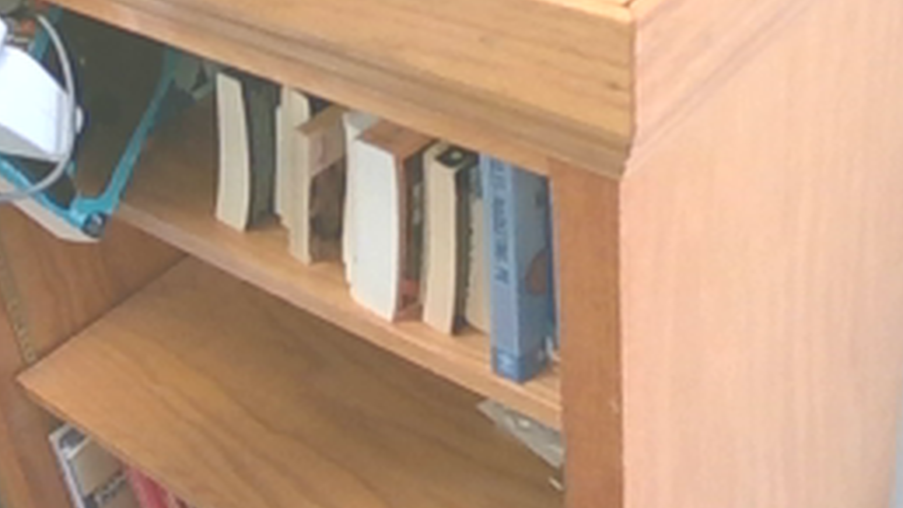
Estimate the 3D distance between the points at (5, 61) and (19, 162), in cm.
11.6
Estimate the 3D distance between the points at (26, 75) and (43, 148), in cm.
4.8
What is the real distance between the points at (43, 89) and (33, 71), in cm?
1.3
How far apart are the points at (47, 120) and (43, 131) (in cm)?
0.7
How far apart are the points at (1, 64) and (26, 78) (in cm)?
1.7
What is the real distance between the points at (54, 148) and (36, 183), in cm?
10.9
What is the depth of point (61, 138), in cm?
86.3
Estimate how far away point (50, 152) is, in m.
0.860
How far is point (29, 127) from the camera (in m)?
0.843
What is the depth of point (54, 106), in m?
0.856
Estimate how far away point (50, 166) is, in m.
0.969
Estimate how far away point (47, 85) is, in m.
0.851
